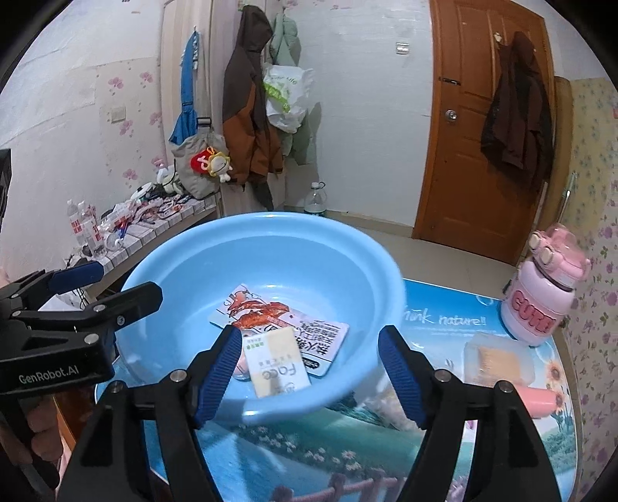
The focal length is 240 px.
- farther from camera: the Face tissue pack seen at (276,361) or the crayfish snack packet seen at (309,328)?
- Measured from the camera, the farther of the Face tissue pack seen at (276,361) and the crayfish snack packet seen at (309,328) is the crayfish snack packet.
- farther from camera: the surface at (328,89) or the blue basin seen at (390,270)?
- Measured from the camera, the farther of the surface at (328,89) and the blue basin seen at (390,270) is the surface at (328,89).
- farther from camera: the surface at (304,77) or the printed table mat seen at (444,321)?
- Measured from the camera, the farther of the surface at (304,77) and the printed table mat seen at (444,321) is the surface at (304,77).
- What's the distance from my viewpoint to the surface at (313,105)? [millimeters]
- The camera sees the surface at (313,105) at a depth of 1335 mm.
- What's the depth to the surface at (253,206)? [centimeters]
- Along the camera's viewing axis, the surface at (253,206) is 140.3 cm out.
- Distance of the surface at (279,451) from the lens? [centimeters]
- The z-distance from the camera to the surface at (279,451) is 14.9 cm.
